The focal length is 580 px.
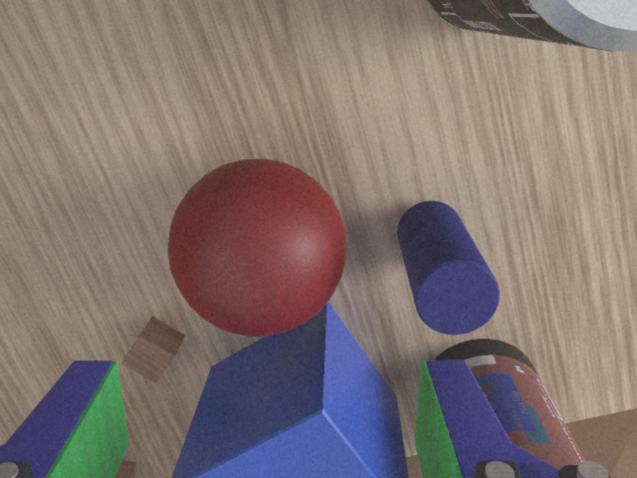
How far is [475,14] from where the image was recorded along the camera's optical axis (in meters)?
0.164

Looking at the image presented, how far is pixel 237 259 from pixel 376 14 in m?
0.116

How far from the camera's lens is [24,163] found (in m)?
0.260

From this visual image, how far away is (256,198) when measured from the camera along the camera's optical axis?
202mm

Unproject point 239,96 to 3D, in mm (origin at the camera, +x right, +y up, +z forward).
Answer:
(-34, 61, 246)

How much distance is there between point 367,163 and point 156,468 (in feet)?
0.686

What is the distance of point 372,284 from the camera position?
277 mm

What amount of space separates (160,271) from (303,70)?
117 millimetres

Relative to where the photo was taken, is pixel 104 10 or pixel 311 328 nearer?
pixel 104 10

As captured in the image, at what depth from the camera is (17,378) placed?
0.998 feet

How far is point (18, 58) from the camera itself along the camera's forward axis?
0.243m

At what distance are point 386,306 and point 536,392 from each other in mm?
77

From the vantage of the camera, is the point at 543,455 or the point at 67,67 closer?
the point at 543,455

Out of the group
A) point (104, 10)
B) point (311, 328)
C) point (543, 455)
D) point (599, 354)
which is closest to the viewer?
point (543, 455)

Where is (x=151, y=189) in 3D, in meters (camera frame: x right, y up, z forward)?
(-0.076, 0.023, 0.263)

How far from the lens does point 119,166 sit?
25.9 centimetres

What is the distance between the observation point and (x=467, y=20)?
184 mm
